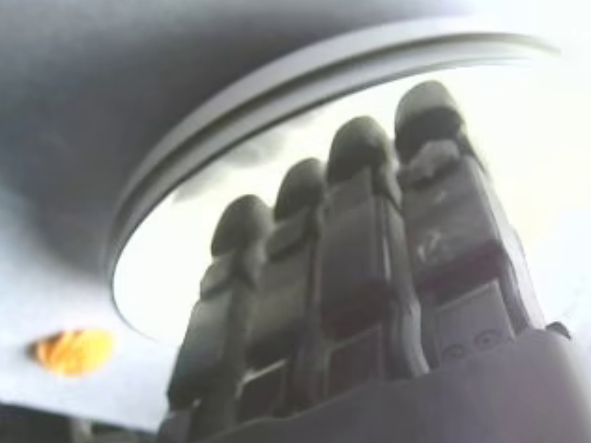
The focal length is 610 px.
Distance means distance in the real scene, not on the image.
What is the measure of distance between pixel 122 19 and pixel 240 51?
0.120 feet

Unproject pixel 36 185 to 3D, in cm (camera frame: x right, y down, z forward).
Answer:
(-8.9, -1.2, 21.1)

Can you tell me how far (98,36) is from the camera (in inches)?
6.68

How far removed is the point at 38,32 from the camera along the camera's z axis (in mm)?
163

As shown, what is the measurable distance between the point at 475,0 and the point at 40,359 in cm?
26.9

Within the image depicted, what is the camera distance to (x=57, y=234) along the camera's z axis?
0.789ft

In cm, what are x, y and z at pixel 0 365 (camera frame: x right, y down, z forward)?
(-16.8, 8.1, 33.0)

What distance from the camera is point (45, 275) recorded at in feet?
0.86

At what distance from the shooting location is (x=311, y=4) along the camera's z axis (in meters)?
0.18

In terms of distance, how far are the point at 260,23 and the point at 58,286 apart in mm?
159

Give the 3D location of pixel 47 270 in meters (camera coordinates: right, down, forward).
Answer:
(-0.108, 0.021, 0.261)

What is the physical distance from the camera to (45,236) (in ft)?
0.79

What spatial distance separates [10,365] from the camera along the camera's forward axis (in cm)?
33.5

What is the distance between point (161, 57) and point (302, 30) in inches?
1.63

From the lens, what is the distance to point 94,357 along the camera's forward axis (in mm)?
336

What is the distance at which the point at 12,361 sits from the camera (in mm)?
330
